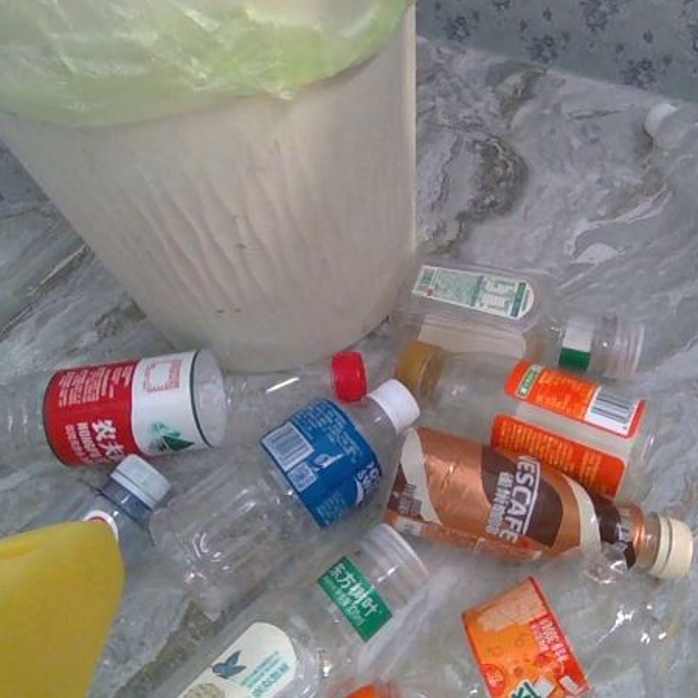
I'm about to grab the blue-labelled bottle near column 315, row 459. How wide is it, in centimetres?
~5.9 cm
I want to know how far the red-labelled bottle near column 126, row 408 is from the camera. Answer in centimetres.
~35.8 cm
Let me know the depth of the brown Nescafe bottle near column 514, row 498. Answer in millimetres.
~314 mm
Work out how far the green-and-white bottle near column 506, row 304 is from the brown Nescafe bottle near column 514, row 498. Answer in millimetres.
~126 mm
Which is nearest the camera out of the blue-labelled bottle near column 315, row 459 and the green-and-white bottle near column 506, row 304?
the blue-labelled bottle
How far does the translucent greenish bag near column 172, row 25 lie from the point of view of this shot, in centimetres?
~21.1 cm
